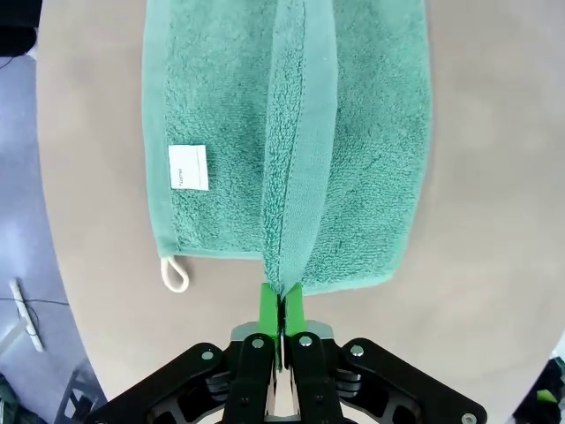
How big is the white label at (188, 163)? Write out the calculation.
True size: about 3.1 cm
Opposite edges: (188, 145), (188, 189)
Apparent size = 189 - 145 = 44 px
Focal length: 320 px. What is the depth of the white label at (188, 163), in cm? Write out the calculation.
Distance from the camera = focal length * true size / apparent size = 320 * 3.1 / 44 = 22.5 cm
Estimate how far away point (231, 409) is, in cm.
7.3
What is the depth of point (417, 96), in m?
0.199
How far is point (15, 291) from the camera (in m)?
1.289
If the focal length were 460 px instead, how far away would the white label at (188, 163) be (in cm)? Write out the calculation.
Distance from the camera = focal length * true size / apparent size = 460 * 3.1 / 44 = 32.4 cm
